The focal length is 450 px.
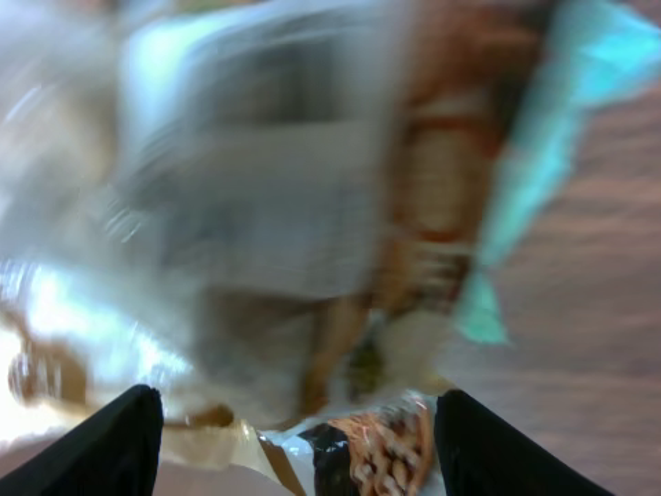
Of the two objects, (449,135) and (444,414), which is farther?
(449,135)

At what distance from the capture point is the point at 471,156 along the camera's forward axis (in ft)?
0.389

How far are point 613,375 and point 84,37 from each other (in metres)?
0.177

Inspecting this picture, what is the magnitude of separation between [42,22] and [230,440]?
13.5 centimetres

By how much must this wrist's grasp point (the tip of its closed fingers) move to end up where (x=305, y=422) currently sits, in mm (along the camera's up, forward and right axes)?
(-18, 38, -1)

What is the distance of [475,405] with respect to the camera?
8.3 cm

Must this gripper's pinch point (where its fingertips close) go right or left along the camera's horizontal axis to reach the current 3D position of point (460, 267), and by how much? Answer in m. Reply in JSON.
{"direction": "right", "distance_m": 0.042}

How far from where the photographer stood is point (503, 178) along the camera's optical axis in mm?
120

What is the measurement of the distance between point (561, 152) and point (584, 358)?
59 mm

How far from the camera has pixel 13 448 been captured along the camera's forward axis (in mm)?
159

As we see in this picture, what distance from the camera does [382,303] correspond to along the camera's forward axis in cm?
12.6

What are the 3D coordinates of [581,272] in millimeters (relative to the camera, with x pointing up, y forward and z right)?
(-7, 125, 68)

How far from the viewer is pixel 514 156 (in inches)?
4.67

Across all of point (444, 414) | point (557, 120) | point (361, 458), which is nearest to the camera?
point (444, 414)

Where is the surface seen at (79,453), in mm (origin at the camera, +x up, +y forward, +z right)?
(-30, 62, -36)

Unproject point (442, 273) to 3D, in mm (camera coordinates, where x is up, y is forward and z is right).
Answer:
(-7, 128, 31)

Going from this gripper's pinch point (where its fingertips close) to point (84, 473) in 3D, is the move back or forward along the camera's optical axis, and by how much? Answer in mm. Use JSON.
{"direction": "back", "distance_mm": 33}

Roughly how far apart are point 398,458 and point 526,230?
0.255ft

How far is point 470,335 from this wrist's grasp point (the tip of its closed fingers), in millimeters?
61

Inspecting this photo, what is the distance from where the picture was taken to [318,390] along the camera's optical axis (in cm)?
13.0

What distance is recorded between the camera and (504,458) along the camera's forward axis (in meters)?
0.067

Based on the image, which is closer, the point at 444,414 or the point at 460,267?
the point at 444,414

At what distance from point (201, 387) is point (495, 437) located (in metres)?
0.088

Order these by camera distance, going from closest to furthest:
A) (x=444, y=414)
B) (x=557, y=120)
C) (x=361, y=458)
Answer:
(x=444, y=414), (x=557, y=120), (x=361, y=458)

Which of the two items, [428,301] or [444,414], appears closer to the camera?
[444,414]

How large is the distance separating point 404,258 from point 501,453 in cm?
6.3

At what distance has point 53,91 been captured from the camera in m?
0.121
